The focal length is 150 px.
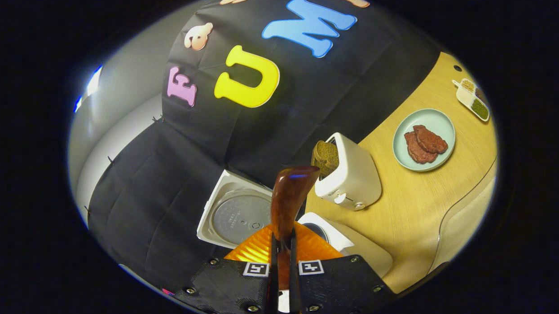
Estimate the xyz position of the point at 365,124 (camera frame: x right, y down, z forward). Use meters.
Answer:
(0.369, -0.162, 0.530)

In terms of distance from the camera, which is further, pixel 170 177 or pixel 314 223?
pixel 170 177

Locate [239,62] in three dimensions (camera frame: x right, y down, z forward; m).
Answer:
(-0.178, -0.484, 0.495)

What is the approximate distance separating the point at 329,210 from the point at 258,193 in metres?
0.338

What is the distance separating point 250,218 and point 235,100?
1.953 ft

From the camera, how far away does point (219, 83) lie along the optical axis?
0.587 m

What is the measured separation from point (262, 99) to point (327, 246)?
644 millimetres

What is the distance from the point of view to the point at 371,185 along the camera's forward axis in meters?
0.314

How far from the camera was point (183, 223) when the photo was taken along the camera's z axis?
79.7 centimetres

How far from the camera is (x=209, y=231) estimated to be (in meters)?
0.291

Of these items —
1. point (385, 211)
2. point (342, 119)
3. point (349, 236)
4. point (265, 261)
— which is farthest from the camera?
point (342, 119)

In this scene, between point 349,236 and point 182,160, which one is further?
point 182,160

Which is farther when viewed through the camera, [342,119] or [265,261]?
[342,119]

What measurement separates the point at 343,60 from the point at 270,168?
73.3cm

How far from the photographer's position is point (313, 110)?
22.55 inches

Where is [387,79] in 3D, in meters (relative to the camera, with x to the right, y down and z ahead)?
(0.414, -0.348, 0.356)

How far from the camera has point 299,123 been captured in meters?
0.632

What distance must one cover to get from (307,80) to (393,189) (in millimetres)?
524

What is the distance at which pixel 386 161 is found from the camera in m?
0.365

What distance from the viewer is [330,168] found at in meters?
0.363

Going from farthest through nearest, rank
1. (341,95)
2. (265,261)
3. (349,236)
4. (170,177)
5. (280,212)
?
(170,177), (341,95), (349,236), (280,212), (265,261)

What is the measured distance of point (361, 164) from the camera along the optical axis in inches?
13.67

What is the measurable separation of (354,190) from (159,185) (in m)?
1.236
